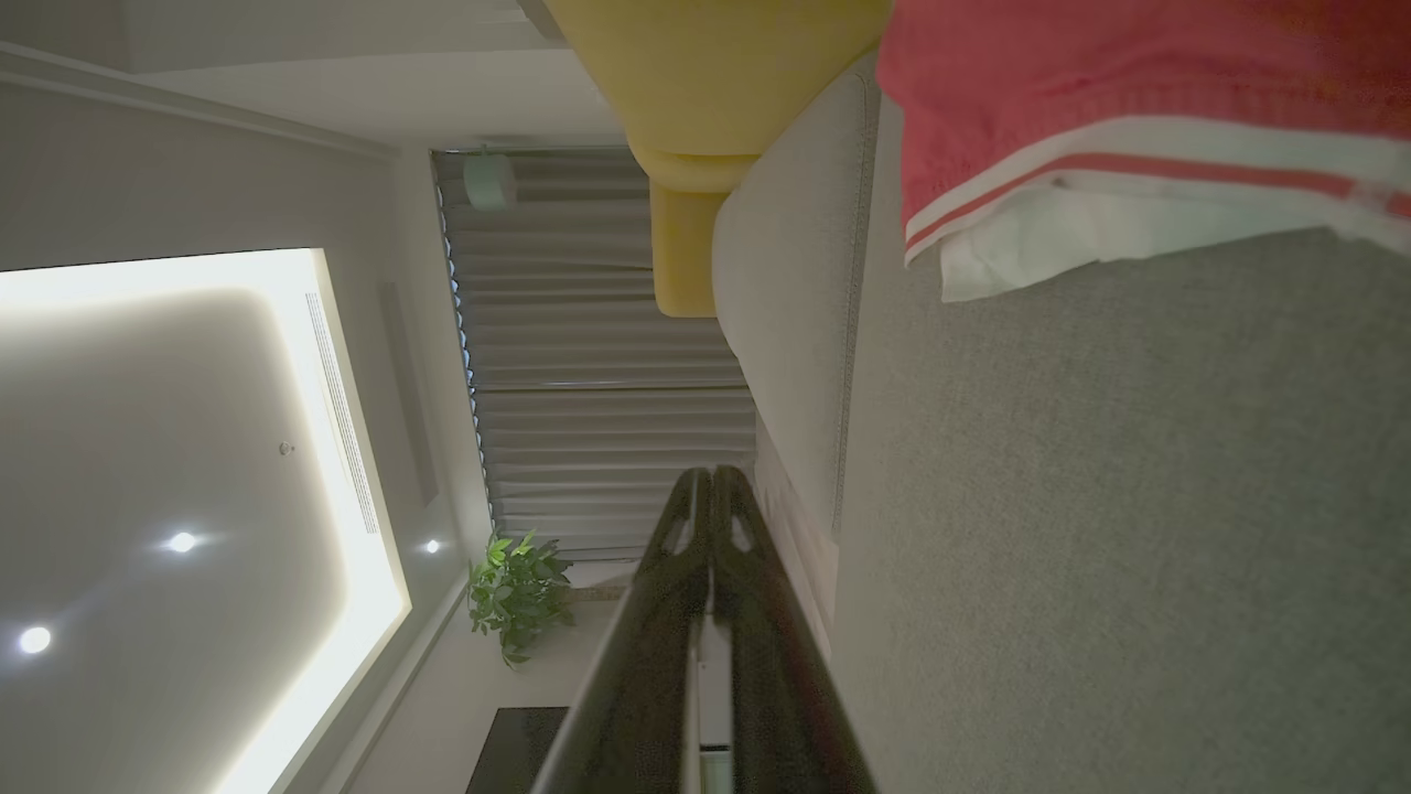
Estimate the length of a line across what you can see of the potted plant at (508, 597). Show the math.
Physical span ≈ 71.6 cm
Endpoints: (471, 628), (560, 557)
Span in pixels = √((560 − 471)² + (628 − 557)²) = 114 px
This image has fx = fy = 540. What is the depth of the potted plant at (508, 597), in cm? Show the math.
Distance = focal length × physical span ÷ span in pixels = 540 × 71.6 ÷ 114 = 339.2 cm
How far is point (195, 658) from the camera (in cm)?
219.2
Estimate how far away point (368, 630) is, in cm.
329.1
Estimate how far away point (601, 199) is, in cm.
337.9
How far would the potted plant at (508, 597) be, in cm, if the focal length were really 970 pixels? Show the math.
Distance = focal length × physical span ÷ span in pixels = 970 × 71.6 ÷ 114 = 609.2 cm
